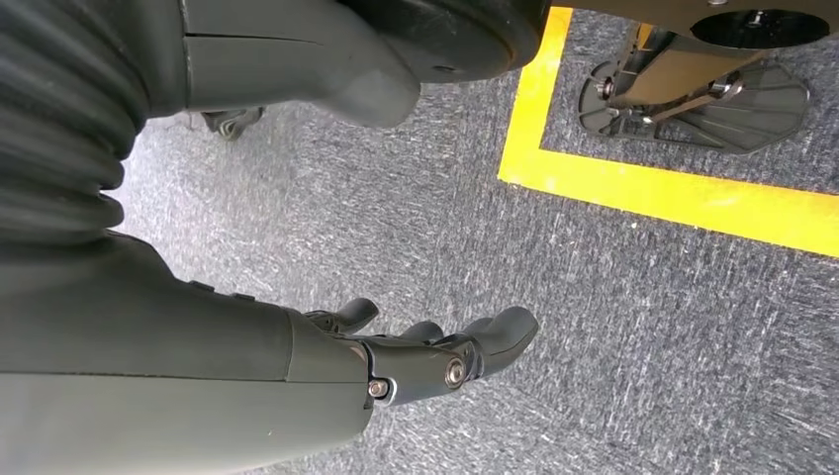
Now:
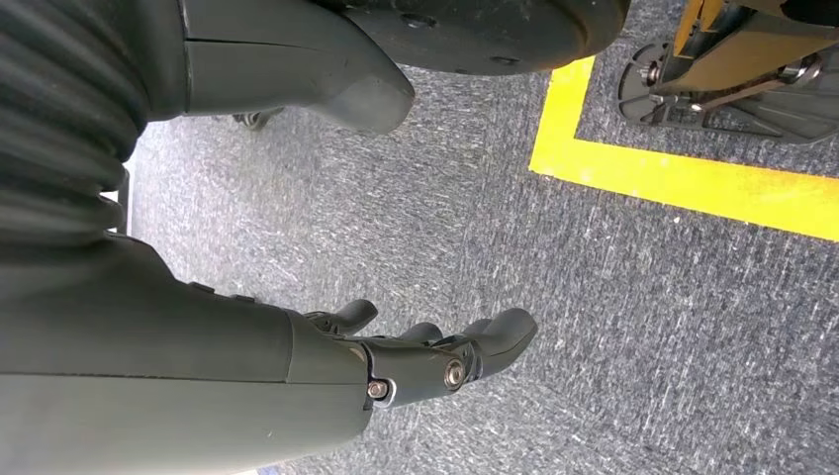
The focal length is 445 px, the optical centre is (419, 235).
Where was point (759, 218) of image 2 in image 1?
[706, 223]
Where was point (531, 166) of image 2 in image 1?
[500, 175]
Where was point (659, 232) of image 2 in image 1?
[618, 236]
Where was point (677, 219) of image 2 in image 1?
[634, 224]
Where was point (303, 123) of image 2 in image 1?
[278, 133]
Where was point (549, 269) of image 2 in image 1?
[518, 274]
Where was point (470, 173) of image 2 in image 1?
[442, 182]
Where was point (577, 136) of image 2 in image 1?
[542, 146]
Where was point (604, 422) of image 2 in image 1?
[570, 420]
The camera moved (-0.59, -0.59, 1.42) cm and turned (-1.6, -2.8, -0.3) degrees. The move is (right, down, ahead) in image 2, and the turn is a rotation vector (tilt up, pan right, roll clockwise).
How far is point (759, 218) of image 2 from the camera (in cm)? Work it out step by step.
Same point in image 1: (706, 223)
Lens distortion: small
Without the rotation = (706, 223) rotated by (1.6, 2.8, 0.3) degrees = (738, 212)
Disparity in x = 738 − 759 = -21 px
Pixels from centre = 738 − 419 = 319 px
Depth = (focal length × move right − pixels from centre × move ahead) ÷ disparity = (445 × (-0.59) − 319 × 1.42) ÷ (-21) = (-262.55 − 452.98) ÷ (-21) = -715.53 ÷ (-21) = 34.1 cm
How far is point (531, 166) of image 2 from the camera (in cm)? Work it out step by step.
Same point in image 1: (500, 175)
Lens distortion: small
Without the rotation = (500, 175) rotated by (1.6, 2.8, 0.3) degrees = (523, 162)
Disparity in x = 523 − 531 = -8 px, too small to triangulate
Depth by eye ≈ 48.5 cm
